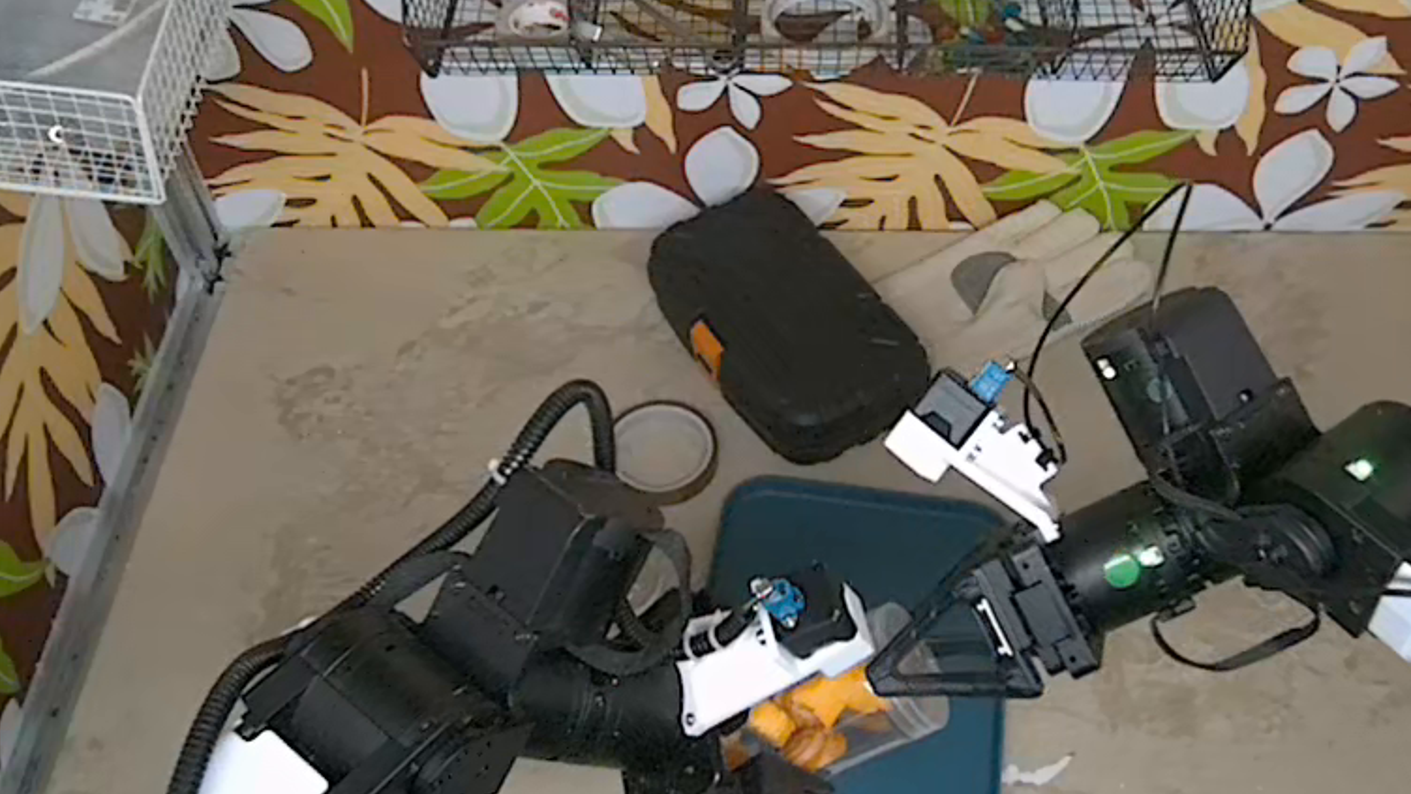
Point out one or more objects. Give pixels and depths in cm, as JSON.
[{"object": "clear jar lid ring", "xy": [665, 445], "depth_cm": 109.2}, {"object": "black plastic tool case", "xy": [770, 306], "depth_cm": 110.3}]
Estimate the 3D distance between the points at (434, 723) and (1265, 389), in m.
0.363
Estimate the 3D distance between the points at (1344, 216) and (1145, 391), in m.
0.771
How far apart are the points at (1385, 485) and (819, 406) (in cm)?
55.3
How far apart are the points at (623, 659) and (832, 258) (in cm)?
61.2
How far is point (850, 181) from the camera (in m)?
1.230
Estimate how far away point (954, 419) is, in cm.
63.9
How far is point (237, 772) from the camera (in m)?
0.485
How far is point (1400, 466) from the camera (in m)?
0.529
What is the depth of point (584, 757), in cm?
59.7
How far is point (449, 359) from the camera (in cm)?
115.8
